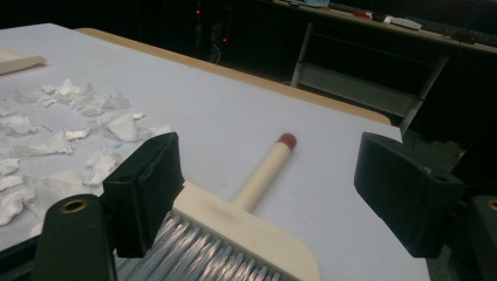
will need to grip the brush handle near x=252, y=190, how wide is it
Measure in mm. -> Somewhere near 22 millimeters.
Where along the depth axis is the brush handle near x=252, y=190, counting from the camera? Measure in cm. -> 25.7 centimeters, roughly.
